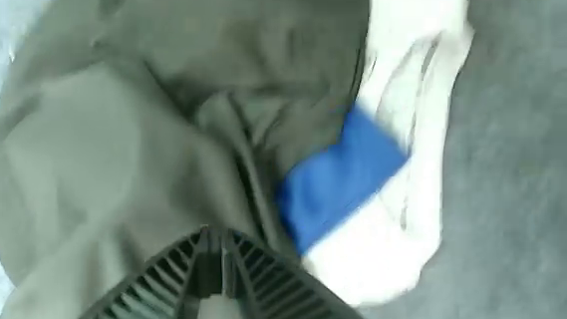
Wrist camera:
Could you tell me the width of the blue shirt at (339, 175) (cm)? My estimate is 4.0cm.
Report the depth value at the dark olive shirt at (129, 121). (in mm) Approximately 233mm.
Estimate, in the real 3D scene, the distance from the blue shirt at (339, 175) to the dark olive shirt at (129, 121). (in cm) roughly 11.9cm
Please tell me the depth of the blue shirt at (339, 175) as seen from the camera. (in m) 0.255m, roughly.
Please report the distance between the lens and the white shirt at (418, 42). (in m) The white shirt at (418, 42) sits about 0.254m away.
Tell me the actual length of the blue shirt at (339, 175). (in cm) It measures roughly 7.8cm.
